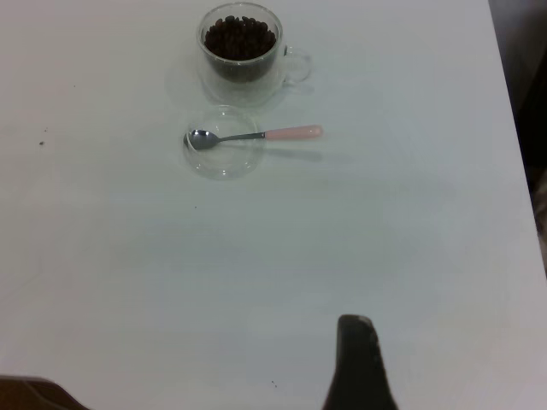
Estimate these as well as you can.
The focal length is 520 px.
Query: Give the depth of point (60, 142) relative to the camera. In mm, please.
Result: 552 mm
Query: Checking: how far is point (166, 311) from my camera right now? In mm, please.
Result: 471 mm
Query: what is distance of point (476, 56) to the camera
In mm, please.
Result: 617 mm
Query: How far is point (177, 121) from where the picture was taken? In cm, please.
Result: 56.7 cm
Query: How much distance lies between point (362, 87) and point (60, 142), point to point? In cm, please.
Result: 33.6 cm
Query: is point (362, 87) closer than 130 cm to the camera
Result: yep
